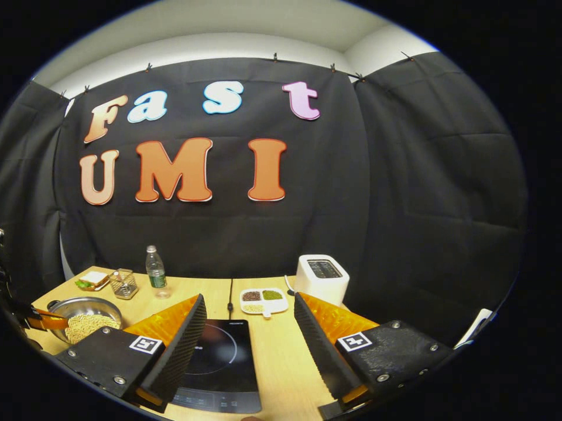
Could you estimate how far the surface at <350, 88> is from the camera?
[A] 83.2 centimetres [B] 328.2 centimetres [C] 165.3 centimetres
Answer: A
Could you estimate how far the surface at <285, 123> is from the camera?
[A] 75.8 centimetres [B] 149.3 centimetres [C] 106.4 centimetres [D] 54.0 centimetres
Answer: A
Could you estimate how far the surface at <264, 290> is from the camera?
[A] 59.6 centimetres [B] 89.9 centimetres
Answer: A
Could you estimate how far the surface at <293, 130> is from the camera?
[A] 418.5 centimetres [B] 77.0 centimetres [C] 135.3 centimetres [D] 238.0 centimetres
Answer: B
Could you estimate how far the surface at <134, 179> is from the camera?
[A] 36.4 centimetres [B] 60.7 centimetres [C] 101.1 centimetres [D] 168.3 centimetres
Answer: B
